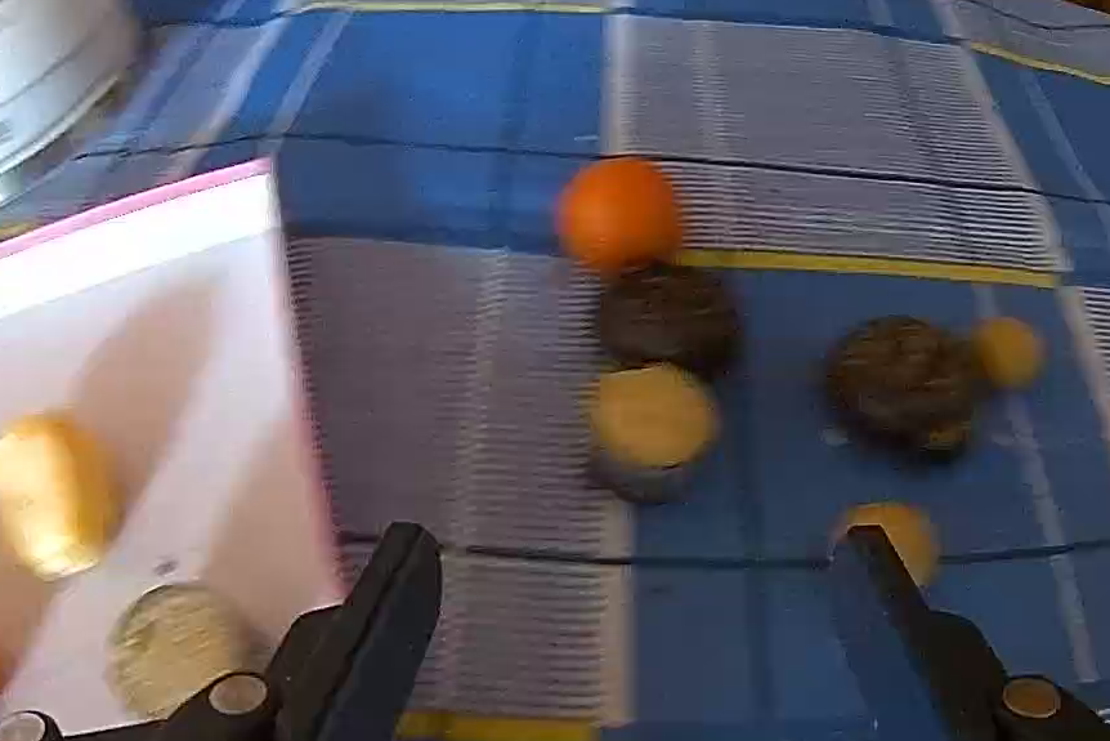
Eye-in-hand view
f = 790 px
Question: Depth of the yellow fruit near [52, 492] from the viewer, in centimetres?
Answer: The yellow fruit near [52, 492] sits 16.5 centimetres from the camera.

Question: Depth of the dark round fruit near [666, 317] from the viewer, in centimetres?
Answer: The dark round fruit near [666, 317] sits 22.4 centimetres from the camera.

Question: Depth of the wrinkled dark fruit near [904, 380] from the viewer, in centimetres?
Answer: The wrinkled dark fruit near [904, 380] sits 21.6 centimetres from the camera.

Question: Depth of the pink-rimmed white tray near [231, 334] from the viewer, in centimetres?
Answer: The pink-rimmed white tray near [231, 334] sits 22.8 centimetres from the camera.

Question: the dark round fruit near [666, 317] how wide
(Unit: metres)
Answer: The width across the dark round fruit near [666, 317] works out to 0.043 metres.

